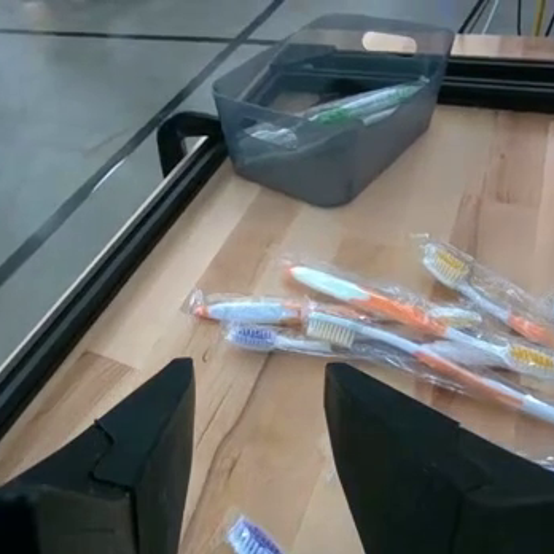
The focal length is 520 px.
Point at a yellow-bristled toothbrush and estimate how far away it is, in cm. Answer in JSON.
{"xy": [524, 358], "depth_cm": 29.0}
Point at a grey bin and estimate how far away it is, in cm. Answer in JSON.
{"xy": [316, 159], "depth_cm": 40.5}
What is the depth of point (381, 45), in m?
0.523
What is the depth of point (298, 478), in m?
0.274
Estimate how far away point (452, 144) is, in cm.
46.8
